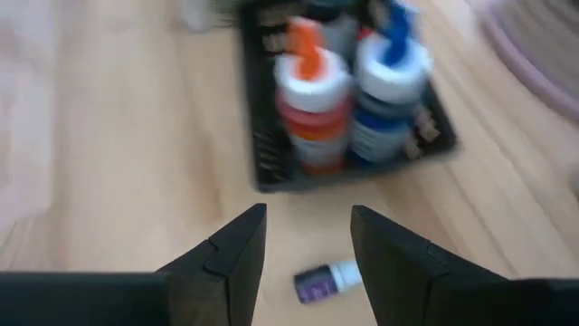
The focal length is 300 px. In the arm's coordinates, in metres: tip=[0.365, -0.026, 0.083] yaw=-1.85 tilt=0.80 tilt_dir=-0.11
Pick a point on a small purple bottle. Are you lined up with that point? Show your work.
Small purple bottle: pixel (327, 281)
Spot straight below the gripper: (326, 251)
Gap right in the image ≈ 0.000 m
Gap up in the image ≈ -0.019 m
Image right, in the arm's axes = (cos(yaw), sin(yaw)) = (cos(-1.85), sin(-1.85)) = (-0.276, -0.961)
Image up, in the arm's axes = (-sin(yaw), cos(yaw)) = (0.961, -0.276)
Move = gap right × image right + gap up × image up = 0.000 × (-0.276, -0.961) + (-0.019) × (0.961, -0.276) = (-0.018, 0.005) m
Goal = tip + move = (0.365, -0.026) + (-0.018, 0.005) = (0.347, -0.021) m
Length of the move = √((-0.018)² + 0.005²) = 0.019 m
Lined up (within 0.02 m)? 0.019 < 0.02, so yes
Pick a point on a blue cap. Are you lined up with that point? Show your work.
Blue cap: pixel (396, 32)
Spot straight below the gripper: (326, 251)
Gap right in the image ≈ 0.037 m
Gap up in the image ≈ 0.068 m
Image right, in the arm's axes = (cos(yaw), sin(yaw)) = (cos(-1.85), sin(-1.85)) = (-0.276, -0.961)
Image up, in the arm's axes = (-sin(yaw), cos(yaw)) = (0.961, -0.276)
Move = gap right × image right + gap up × image up = 0.037 × (-0.276, -0.961) + 0.068 × (0.961, -0.276) = (0.055, -0.054) m
Goal = tip + move = (0.365, -0.026) + (0.055, -0.054) = (0.420, -0.080) m
Length of the move = √(0.055² + (-0.054)²) = 0.077 m
Lined up (within 0.02 m)? 0.077 ≥ 0.02, so no
